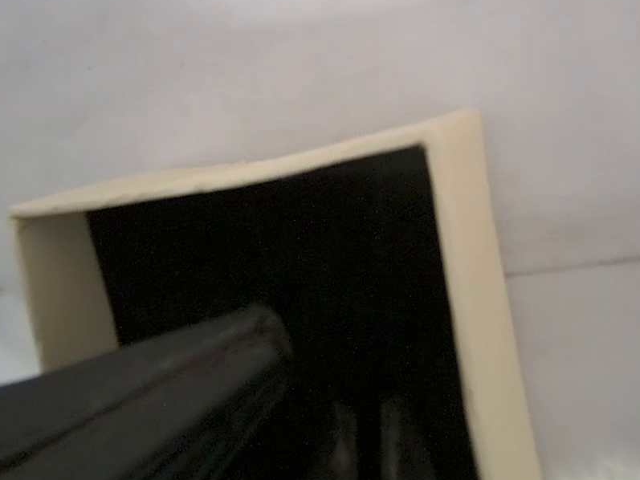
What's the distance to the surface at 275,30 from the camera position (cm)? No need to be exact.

The camera is 11 cm from the surface at 275,30.

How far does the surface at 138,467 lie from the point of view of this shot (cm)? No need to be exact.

Depth: 7 cm.

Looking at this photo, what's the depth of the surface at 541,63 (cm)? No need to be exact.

Depth: 9 cm.

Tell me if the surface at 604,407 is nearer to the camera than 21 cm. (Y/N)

Y

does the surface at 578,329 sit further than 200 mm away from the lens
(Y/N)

N

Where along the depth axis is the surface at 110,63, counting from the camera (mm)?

The camera is 131 mm from the surface at 110,63.

